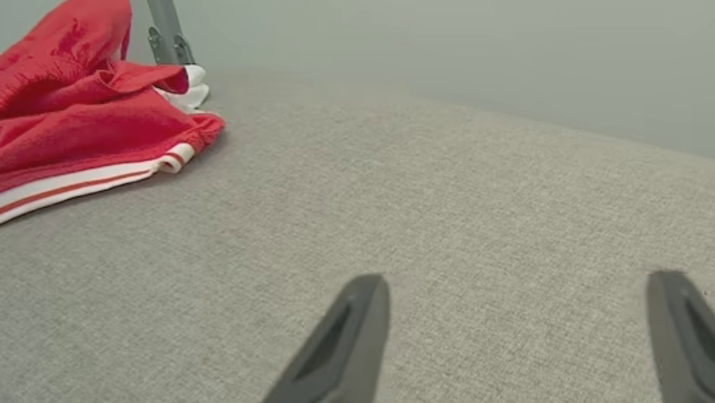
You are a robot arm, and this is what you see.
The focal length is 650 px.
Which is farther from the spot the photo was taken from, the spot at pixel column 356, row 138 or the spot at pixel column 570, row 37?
the spot at pixel column 570, row 37
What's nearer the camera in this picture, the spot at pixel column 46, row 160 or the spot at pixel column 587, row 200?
the spot at pixel column 587, row 200
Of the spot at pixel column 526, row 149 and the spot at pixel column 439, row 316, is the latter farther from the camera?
no
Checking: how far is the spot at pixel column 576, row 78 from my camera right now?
68.2 cm
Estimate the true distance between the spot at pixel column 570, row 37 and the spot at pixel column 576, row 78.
4.5 cm
